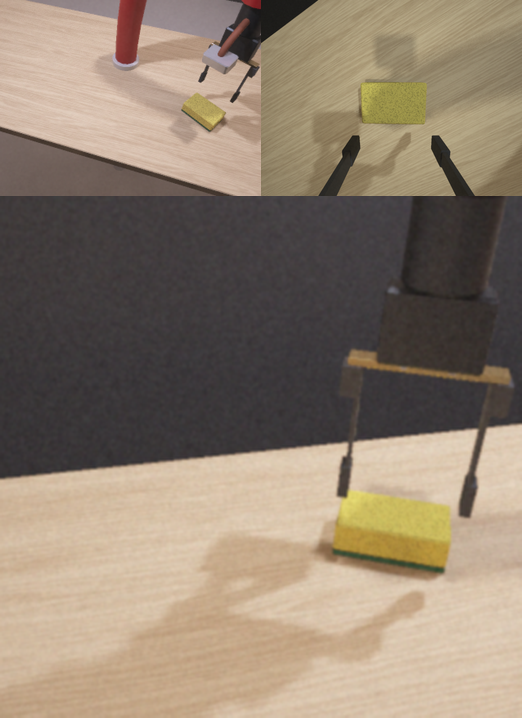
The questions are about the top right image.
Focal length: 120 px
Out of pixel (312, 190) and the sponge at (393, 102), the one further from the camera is pixel (312, 190).
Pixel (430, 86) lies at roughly 8 in from the camera.
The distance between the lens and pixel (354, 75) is 8 in.
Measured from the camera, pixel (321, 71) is 8 in away.
